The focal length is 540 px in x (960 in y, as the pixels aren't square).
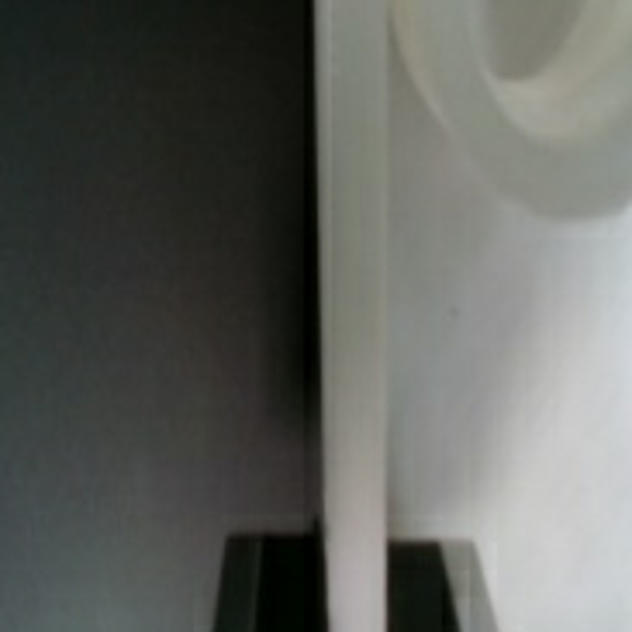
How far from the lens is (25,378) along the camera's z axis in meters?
0.092

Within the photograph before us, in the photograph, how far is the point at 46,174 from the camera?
8.5 centimetres

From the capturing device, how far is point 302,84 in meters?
0.083

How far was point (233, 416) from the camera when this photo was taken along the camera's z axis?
94 mm

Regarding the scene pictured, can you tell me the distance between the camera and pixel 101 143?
8.4cm

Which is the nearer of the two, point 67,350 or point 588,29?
point 588,29

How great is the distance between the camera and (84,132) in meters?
0.084

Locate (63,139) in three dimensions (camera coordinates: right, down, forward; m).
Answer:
(-0.039, -0.015, 0.084)

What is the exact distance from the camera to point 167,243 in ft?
0.287

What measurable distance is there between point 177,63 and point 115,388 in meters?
0.033

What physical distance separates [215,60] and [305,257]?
2.2cm

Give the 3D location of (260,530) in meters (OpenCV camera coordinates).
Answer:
(-0.010, 0.022, 0.098)

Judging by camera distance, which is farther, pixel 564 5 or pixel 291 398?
pixel 291 398

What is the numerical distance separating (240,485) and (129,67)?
4.3 centimetres

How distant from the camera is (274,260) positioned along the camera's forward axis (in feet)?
0.290

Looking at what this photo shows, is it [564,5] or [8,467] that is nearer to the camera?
[564,5]

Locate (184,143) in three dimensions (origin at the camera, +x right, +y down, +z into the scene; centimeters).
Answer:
(-2.0, -1.5, 8.4)

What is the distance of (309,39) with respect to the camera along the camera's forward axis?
0.081 m
